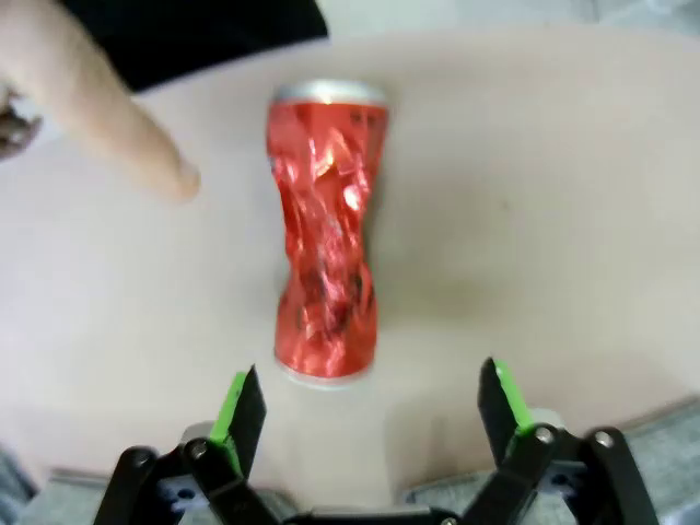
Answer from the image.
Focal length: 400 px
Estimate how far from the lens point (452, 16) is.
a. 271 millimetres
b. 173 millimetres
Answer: b. 173 millimetres
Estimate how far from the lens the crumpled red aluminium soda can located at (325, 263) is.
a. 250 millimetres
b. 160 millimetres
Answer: b. 160 millimetres
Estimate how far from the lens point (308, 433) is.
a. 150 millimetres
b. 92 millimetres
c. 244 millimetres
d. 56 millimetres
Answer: c. 244 millimetres
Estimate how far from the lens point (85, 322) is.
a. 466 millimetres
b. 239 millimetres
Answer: b. 239 millimetres
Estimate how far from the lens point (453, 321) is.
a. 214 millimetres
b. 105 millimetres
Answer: a. 214 millimetres
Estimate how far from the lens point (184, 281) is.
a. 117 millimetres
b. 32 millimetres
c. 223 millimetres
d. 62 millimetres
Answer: c. 223 millimetres
